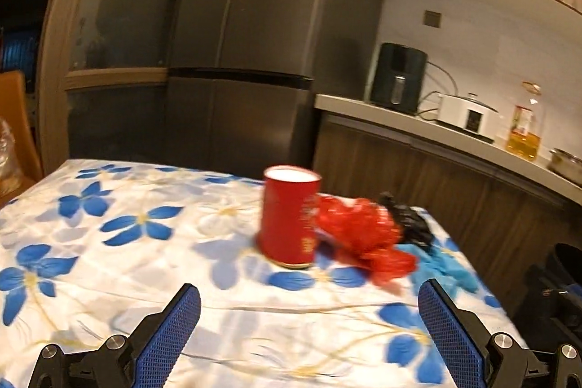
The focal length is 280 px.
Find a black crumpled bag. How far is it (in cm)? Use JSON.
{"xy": [404, 217], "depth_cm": 34.6}
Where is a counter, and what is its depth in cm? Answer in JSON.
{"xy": [448, 136], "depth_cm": 72.5}
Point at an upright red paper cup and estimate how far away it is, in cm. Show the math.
Position in the image: (289, 220)
Edges: (261, 213), (314, 219)
Apparent size = √((314 - 261)² + (219 - 213)²) = 53 px
Real size ≈ 5.1 cm
Distance from the camera = focal length · real size / apparent size = 280 · 5.1 / 53 = 26.9 cm
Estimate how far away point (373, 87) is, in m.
1.093
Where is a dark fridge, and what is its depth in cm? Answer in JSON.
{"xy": [240, 45], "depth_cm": 79.9}
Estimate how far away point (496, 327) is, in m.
0.234
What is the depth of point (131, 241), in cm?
24.2
